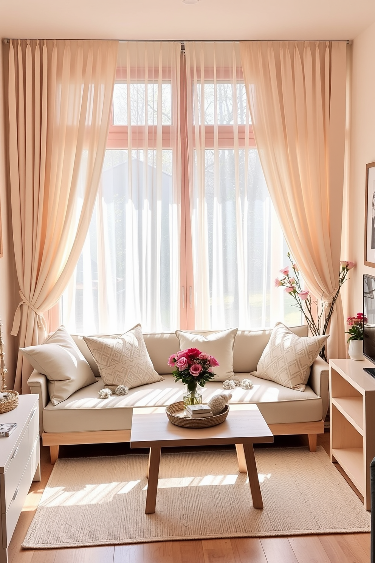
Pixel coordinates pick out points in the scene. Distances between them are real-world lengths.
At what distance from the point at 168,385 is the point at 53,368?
82cm

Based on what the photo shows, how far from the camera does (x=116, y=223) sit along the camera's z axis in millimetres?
4102

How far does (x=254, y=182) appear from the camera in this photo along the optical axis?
13.6 ft

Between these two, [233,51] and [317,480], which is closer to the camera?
[317,480]

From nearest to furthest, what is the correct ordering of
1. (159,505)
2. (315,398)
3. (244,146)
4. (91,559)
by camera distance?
(91,559)
(159,505)
(315,398)
(244,146)

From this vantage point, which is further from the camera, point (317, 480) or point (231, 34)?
point (231, 34)

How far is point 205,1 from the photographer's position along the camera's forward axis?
3232mm

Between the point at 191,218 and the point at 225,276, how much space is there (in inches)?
21.0

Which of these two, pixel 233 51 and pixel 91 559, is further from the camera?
pixel 233 51

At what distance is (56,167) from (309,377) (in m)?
2.42

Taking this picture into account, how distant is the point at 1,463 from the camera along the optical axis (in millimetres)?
2271

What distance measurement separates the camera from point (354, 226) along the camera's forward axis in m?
4.06

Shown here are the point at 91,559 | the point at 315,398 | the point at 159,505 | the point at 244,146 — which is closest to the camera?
the point at 91,559

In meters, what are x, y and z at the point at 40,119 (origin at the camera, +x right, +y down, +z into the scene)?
(-1.09, -1.21, 3.87)

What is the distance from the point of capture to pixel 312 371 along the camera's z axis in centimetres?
371

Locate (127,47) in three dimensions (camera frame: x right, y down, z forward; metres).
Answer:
(-0.45, -1.77, 3.94)

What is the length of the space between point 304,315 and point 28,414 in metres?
2.29

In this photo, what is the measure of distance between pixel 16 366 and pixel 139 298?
1.07 metres

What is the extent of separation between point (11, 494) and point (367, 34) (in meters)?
3.72

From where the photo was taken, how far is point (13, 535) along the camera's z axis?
2635 millimetres

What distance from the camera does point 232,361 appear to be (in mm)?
3873

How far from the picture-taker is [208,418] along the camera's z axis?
9.28ft

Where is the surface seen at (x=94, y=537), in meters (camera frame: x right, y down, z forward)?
(-0.47, 1.28, 2.59)
